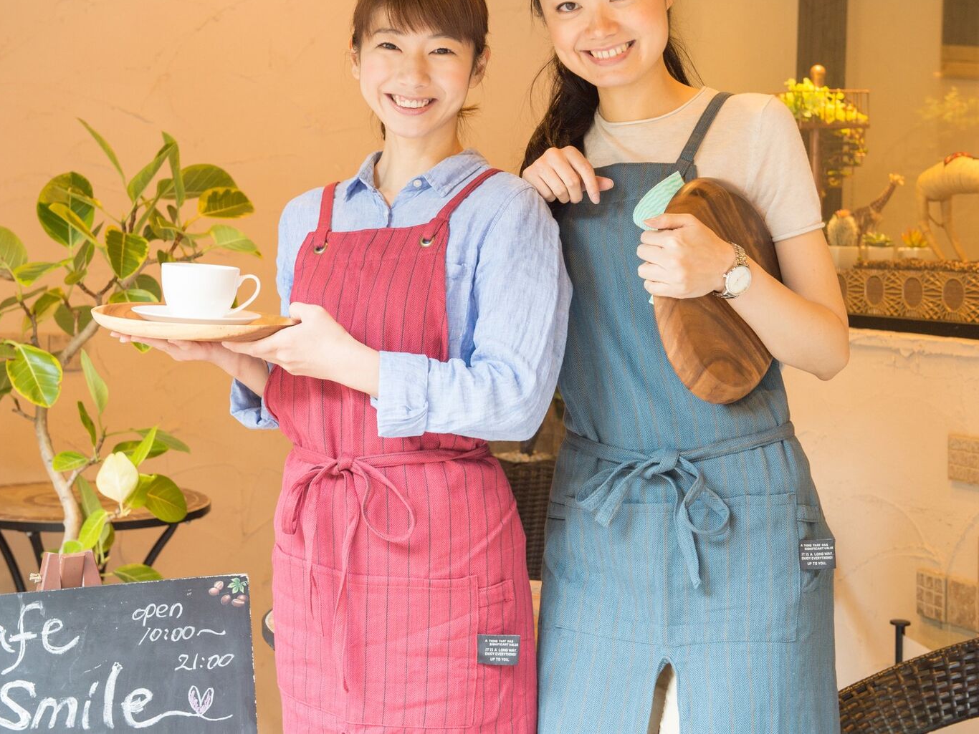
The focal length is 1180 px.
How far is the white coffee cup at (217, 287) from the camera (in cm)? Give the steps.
Edges: (161, 287), (260, 292)
Real span: about 10.3 cm
Span in pixels = sqrt((260 - 161)^2 + (292 - 287)^2) = 99 px
Depth = focal length * real span / span in pixels = 1180 * 10.3 / 99 = 122.8 cm
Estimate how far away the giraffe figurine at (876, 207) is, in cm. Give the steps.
Edges: (856, 225), (904, 178)
Real span: about 15.0 cm
Span in pixels = sqrt((904 - 856)^2 + (225 - 178)^2) = 67 px
Depth = focal length * real span / span in pixels = 1180 * 15.0 / 67 = 264.2 cm
